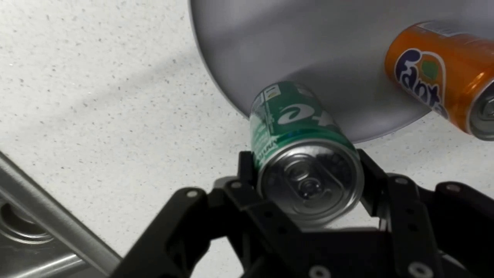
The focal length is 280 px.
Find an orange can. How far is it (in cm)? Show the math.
Location: (440, 58)
Endpoints: (434, 110), (468, 33)
Size in pixels = √((468 − 434)² + (110 − 33)²) = 84 px
Real size ≈ 5.9 cm
Distance from the camera = focal length × real size / size in pixels = 280 × 5.9 / 84 = 19.7 cm
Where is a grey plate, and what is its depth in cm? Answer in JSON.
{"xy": [314, 43], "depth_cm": 24.4}
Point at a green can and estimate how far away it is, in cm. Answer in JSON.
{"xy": [307, 165], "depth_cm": 14.0}
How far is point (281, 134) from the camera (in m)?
0.145
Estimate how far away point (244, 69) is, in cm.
24.9
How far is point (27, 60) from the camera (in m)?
0.238
